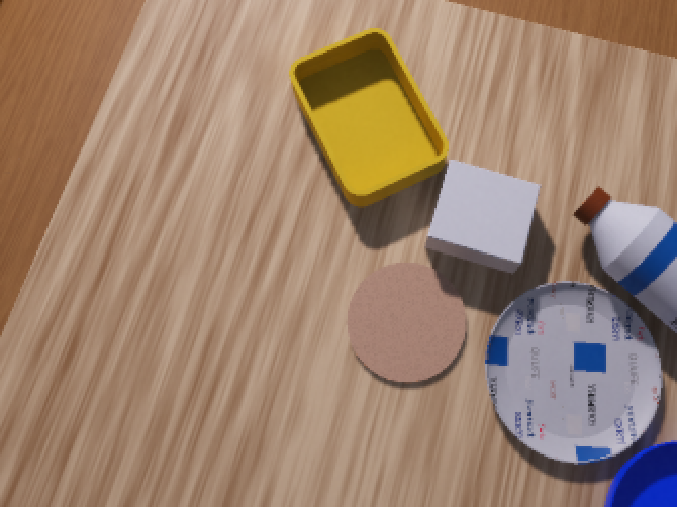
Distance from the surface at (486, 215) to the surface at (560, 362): 5 in
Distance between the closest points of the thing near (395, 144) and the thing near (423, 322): 2 in
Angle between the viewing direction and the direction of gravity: 13 degrees
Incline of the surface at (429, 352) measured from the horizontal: 0 degrees
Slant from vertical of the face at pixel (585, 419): 90 degrees
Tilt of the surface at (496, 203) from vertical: 90 degrees
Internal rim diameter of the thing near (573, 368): 5 in
